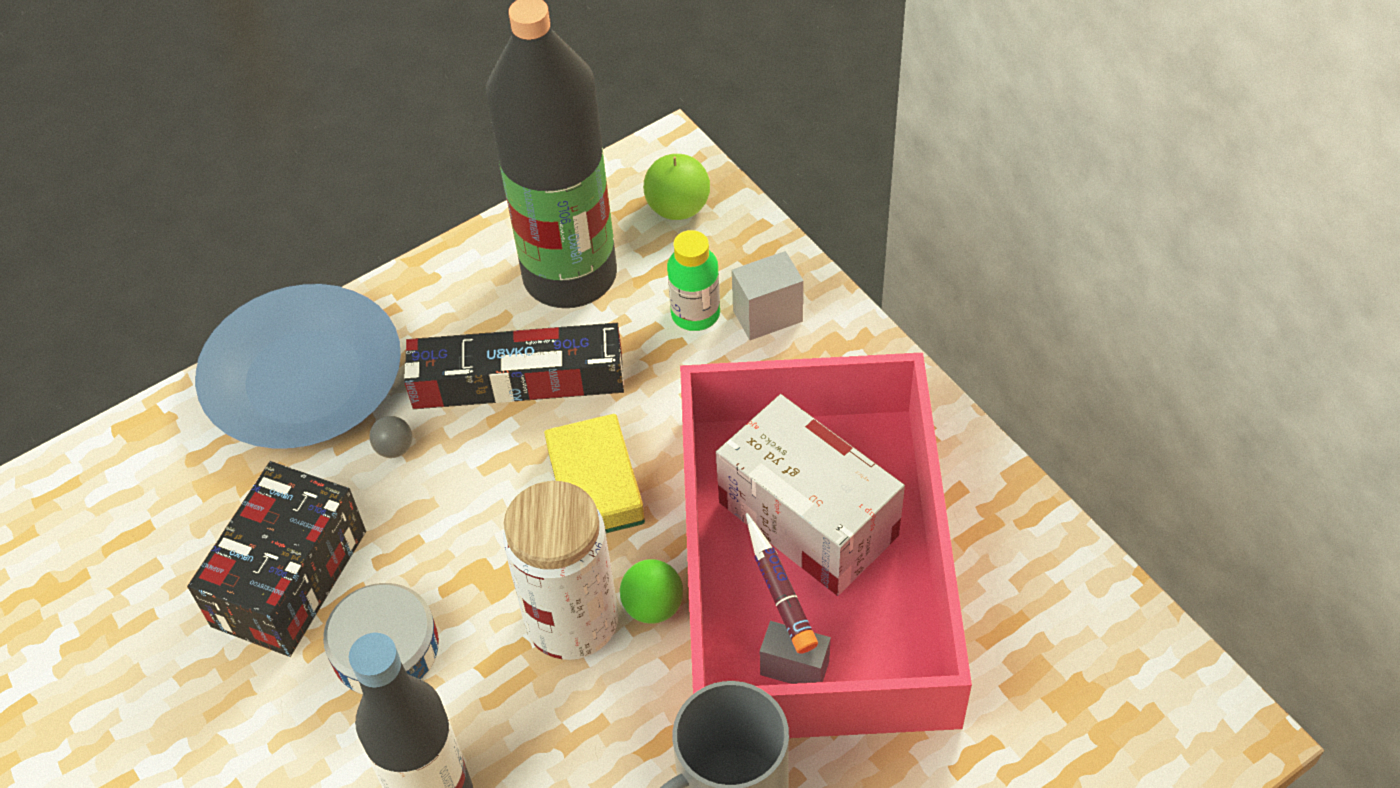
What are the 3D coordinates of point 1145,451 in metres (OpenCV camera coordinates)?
(0.485, 0.063, 1.825)

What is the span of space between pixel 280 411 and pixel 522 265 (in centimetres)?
24.7

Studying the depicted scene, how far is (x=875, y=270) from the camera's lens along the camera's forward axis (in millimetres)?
2461

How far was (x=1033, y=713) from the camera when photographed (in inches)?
49.85

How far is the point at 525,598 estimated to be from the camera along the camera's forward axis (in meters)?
1.24

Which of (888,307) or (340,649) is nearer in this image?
(340,649)

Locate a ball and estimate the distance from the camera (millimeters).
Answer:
(390, 437), 1399 millimeters

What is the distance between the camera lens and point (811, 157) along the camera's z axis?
8.525ft

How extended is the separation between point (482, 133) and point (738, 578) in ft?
4.85

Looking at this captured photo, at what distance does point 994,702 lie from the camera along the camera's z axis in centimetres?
127.3

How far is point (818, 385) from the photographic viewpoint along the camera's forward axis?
54.89 inches

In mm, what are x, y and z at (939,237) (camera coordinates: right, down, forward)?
(282, -184, 1974)

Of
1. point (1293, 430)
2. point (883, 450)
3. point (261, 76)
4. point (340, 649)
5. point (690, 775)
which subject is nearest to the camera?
point (690, 775)

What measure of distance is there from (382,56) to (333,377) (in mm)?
1420

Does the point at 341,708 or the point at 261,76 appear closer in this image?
the point at 341,708

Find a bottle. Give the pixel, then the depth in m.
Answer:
[552, 162], 1.362 m

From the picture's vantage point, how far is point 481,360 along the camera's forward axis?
1.43 m

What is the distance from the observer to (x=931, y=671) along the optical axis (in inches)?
50.65

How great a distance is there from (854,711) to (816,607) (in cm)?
11.6
